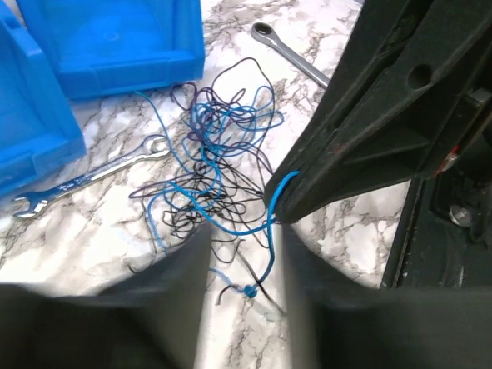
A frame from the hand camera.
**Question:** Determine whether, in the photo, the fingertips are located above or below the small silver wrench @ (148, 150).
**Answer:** Below

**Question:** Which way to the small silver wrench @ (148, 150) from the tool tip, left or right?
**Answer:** Left

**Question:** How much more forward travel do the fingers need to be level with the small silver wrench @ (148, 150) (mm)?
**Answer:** About 165 mm

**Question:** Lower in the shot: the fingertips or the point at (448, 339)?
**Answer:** The point at (448, 339)

